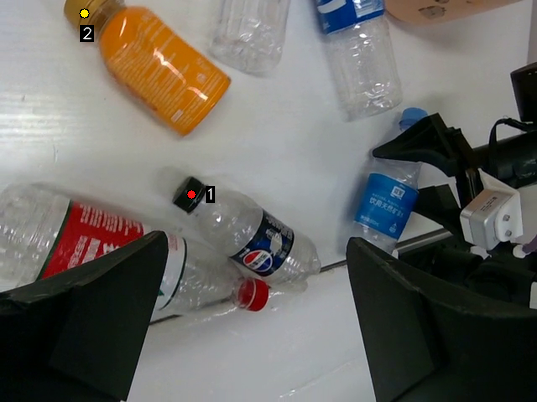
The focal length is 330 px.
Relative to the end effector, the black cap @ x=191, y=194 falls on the left.
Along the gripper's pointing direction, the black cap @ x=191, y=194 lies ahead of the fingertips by 10.1 cm.
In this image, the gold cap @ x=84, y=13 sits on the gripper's left.
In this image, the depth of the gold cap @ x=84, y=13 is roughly 21.9 cm.
